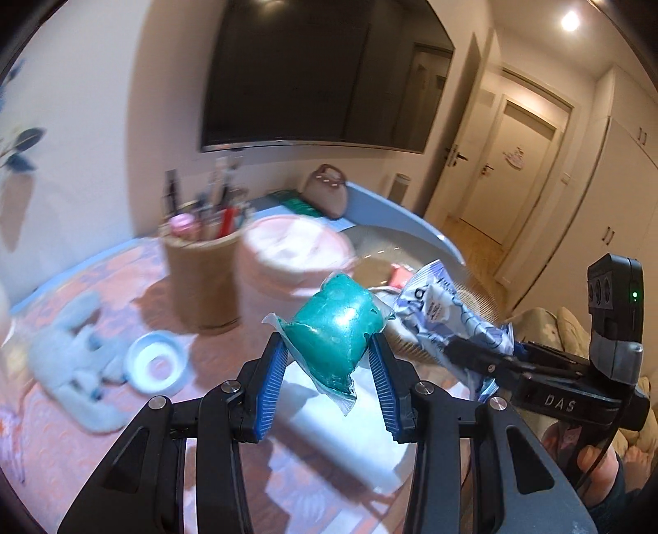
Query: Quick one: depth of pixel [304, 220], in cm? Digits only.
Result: 20.7
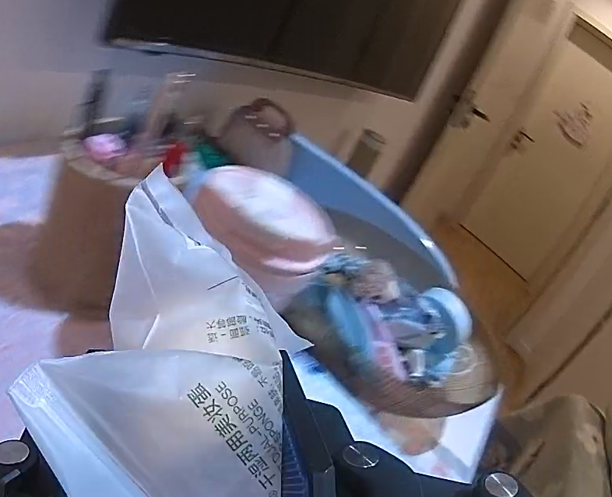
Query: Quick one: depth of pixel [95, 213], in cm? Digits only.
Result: 27.2
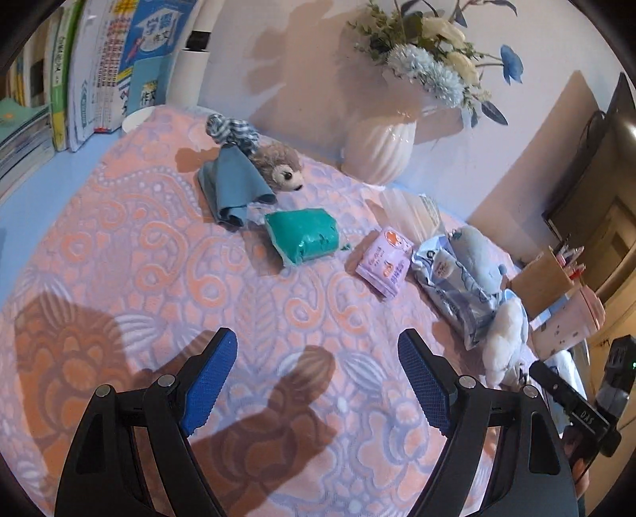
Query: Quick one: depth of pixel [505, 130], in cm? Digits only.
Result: 31.8
